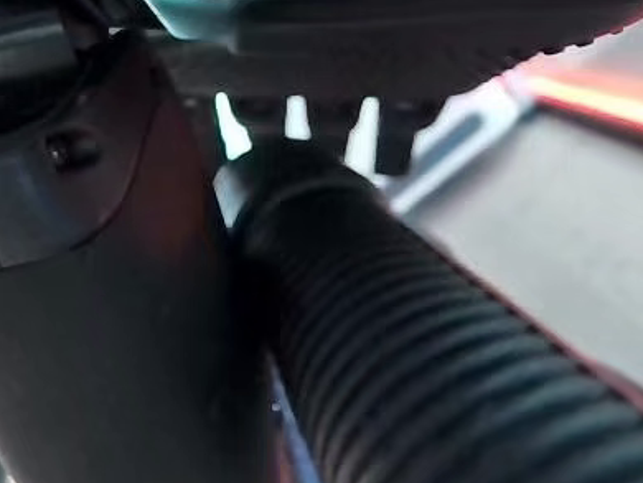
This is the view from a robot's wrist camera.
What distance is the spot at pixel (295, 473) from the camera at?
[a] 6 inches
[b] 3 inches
b
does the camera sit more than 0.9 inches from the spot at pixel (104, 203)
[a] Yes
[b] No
a
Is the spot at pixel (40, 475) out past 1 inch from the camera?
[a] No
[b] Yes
b
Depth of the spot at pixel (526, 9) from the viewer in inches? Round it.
2 inches
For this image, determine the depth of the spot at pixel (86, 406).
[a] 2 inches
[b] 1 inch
a
